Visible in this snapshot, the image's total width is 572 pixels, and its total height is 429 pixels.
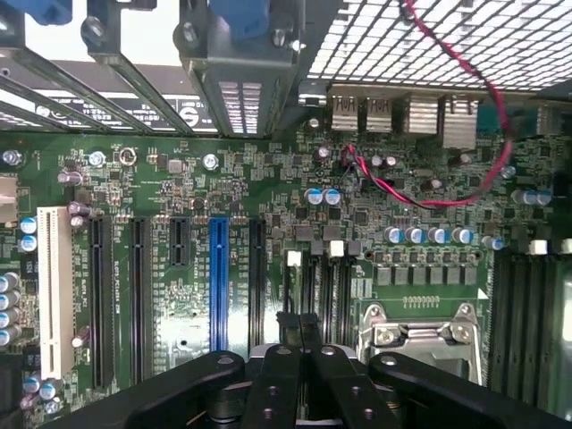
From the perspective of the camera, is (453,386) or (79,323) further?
(79,323)

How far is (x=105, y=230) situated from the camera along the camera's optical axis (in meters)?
0.179

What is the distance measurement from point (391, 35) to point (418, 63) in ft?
0.094

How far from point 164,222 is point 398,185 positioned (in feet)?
0.428

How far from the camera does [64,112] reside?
5.50 inches

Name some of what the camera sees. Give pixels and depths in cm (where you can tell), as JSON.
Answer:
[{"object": "green motherboard", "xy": [268, 193], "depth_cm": 19.2}, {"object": "silver CPU socket", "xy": [419, 332], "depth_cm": 20.0}, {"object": "red cable", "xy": [454, 203]}]

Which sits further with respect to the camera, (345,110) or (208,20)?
(345,110)

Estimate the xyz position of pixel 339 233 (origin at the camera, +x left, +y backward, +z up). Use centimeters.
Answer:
(-2.9, -19.2, -0.8)

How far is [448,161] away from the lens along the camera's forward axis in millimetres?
200

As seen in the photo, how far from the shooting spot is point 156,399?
0.263ft

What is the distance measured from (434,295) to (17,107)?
8.70 inches

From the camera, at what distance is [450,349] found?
200 millimetres

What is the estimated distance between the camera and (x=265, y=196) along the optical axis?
0.192 meters

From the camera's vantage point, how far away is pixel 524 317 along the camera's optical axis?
208 mm

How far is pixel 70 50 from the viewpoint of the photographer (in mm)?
82

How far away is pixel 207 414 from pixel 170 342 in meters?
0.107

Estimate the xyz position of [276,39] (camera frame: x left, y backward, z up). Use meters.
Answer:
(0.002, -0.079, 0.041)

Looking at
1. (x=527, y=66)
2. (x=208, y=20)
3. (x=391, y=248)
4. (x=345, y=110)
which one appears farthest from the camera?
(x=391, y=248)
